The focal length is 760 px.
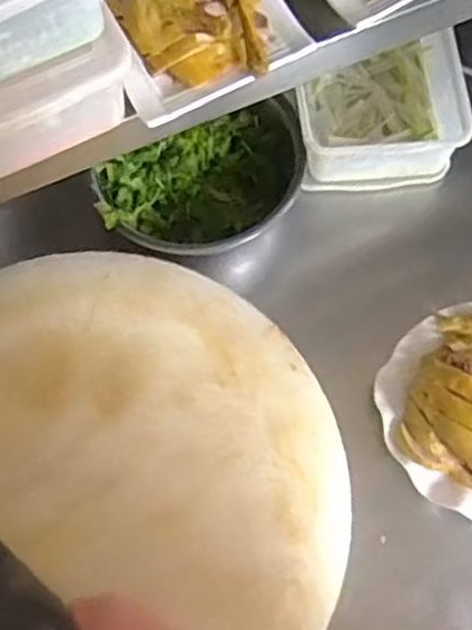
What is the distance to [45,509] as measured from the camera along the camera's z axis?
649 mm

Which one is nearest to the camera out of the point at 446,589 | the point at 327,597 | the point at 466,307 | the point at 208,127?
the point at 327,597

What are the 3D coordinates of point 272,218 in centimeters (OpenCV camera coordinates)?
(3.7, -10.0, 79.5)

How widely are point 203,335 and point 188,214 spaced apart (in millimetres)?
168

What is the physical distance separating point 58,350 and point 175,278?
0.425ft

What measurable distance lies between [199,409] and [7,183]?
0.328 m

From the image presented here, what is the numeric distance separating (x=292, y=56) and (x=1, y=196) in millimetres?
354

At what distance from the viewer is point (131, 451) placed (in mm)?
668

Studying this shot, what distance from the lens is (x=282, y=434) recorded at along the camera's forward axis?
2.193 ft

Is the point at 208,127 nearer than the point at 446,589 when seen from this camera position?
No

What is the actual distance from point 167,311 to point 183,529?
202 mm

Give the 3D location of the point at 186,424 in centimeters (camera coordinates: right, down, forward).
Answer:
(-4.5, 9.9, 67.5)

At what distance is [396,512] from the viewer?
2.313 feet

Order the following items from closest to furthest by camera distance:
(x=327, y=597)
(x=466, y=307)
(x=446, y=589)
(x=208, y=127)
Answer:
(x=327, y=597) < (x=446, y=589) < (x=466, y=307) < (x=208, y=127)

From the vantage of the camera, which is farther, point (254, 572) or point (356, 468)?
point (356, 468)

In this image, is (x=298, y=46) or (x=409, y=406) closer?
(x=298, y=46)

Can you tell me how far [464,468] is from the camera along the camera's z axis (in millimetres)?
686

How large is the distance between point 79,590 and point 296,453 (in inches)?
8.57

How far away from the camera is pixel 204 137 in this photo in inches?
32.50

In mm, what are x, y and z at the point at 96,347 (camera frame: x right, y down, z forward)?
(-131, 31, 702)

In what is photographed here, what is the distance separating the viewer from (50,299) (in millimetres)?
718

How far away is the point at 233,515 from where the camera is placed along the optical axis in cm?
64.4

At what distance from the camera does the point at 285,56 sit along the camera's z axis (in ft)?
2.041
